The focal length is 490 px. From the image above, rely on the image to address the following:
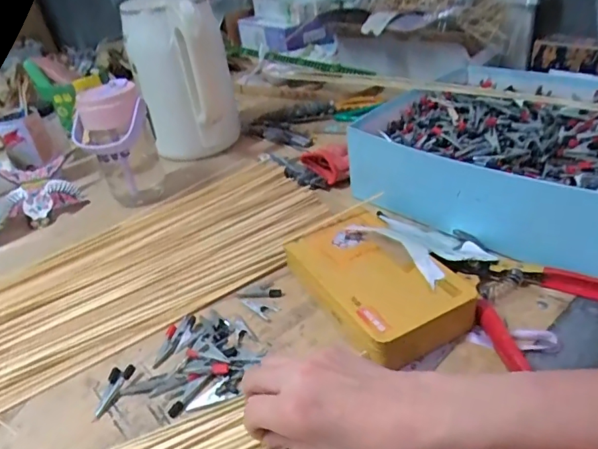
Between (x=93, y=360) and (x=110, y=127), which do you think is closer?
(x=93, y=360)

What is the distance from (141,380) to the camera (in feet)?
1.408

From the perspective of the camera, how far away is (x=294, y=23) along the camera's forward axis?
1184mm

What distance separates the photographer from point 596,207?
0.414 meters

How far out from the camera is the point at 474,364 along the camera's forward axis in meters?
0.402

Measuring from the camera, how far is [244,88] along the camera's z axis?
106.7 cm

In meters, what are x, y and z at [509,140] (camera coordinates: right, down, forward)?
(0.258, -0.103, 0.602)

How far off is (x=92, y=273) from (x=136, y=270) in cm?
4.7

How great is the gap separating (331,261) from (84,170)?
528 mm

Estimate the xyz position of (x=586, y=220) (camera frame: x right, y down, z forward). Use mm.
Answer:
(253, -3, 430)

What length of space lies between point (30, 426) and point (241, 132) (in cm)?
58.0

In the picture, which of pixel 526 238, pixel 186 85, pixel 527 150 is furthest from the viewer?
pixel 186 85

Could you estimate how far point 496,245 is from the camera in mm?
501

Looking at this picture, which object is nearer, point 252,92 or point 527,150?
point 527,150

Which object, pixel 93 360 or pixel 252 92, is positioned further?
pixel 252 92

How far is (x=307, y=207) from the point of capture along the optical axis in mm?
627

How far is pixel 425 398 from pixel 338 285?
151mm

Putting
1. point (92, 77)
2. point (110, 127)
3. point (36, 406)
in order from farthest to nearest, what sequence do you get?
point (92, 77) > point (110, 127) > point (36, 406)

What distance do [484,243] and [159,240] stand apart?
36.6 centimetres

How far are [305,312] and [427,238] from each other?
0.498ft

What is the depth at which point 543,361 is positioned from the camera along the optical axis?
39.6 cm

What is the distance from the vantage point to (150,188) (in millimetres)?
696

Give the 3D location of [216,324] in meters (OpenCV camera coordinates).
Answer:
(-0.078, 0.094, 0.464)
